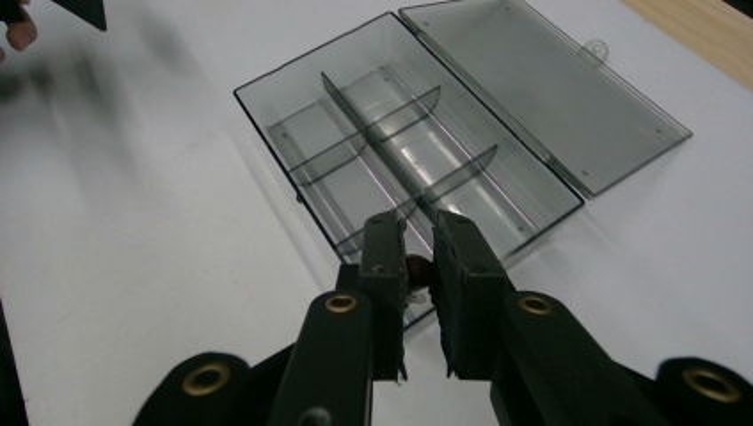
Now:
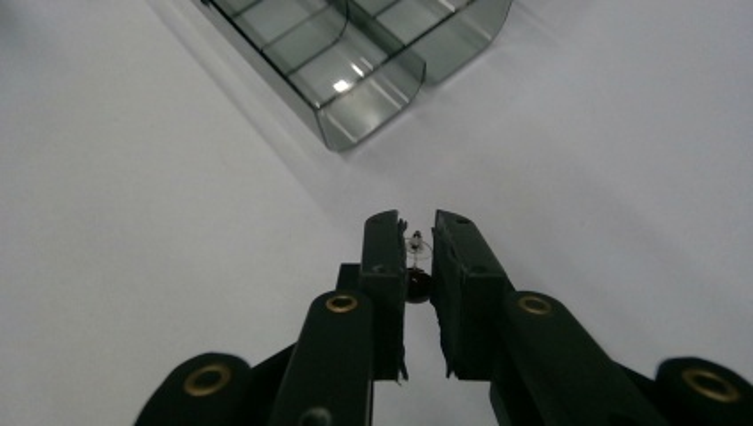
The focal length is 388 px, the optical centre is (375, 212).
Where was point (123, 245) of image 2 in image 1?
hidden
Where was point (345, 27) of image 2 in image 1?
[413, 207]
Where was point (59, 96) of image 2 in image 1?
[160, 240]
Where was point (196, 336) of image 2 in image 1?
out of view
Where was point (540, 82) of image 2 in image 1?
[587, 286]
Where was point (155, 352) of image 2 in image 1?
out of view
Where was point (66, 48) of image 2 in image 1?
[169, 192]
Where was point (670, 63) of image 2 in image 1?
[712, 281]
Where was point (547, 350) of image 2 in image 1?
on the gripper
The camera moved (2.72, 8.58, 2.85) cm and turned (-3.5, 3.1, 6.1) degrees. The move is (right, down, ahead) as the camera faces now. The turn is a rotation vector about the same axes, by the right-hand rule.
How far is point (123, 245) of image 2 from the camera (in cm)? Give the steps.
In image 1: hidden, so can't triangulate
Estimated depth ~ 18.7 cm
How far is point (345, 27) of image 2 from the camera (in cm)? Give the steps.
In image 1: (413, 207)
Lens distortion: small
With the camera's turn undone = (413, 207) rotated by (3.5, -3.1, -6.1) degrees = (390, 180)
Disparity in y = 180 - 27 = 153 px
Pixels from centre = 180 - 212 = -32 px
Depth = (focal length * move down - pixels from centre * move ahead) / disparity = (388 * 8.58 - (-32) * 2.85) / 153 = (3329.04 - (-91.2)) / 153 = 3420.24 / 153 = 22.4 cm
